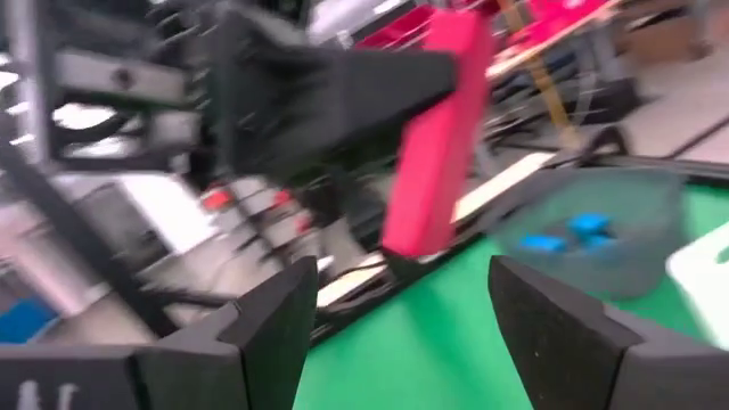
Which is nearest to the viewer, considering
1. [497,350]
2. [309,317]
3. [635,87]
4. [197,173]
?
[309,317]

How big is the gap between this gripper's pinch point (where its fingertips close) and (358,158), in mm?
47

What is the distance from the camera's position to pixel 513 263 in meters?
0.097

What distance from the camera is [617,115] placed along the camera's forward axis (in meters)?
2.649

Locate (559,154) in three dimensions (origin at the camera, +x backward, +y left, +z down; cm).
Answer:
(-68.3, -36.1, -9.9)

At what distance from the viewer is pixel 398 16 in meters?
4.082

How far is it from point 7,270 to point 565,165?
12.686 ft

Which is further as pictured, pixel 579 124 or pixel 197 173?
pixel 579 124

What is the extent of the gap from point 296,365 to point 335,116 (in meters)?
0.075

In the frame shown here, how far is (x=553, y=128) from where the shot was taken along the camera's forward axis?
3.112 meters

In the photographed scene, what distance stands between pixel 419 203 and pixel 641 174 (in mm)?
419

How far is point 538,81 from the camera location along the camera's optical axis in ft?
10.580

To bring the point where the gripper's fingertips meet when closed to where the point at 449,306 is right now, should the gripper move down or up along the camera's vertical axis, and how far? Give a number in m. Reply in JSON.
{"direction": "down", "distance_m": 0.122}

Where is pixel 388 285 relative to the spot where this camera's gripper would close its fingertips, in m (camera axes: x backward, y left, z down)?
(-0.517, -0.028, 0.113)

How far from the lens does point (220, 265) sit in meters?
3.311

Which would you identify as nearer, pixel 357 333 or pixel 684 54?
pixel 357 333

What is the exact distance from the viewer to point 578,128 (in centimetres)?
289.3

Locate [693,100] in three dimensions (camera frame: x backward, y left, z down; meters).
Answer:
(-2.290, -2.054, -0.672)

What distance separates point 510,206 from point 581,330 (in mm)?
516

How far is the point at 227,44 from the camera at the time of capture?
0.383ft

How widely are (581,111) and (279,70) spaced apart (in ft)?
10.878

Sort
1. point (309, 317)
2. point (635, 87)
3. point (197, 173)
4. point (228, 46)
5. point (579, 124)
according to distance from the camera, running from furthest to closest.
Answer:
1. point (579, 124)
2. point (635, 87)
3. point (197, 173)
4. point (228, 46)
5. point (309, 317)

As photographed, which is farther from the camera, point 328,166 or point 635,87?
point 635,87

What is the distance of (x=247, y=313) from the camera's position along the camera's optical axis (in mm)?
69

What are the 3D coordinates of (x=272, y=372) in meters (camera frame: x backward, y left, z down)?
(-0.070, 0.018, 0.032)

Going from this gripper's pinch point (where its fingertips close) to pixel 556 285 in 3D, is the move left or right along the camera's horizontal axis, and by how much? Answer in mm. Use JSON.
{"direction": "right", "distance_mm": 32}

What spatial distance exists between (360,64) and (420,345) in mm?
440
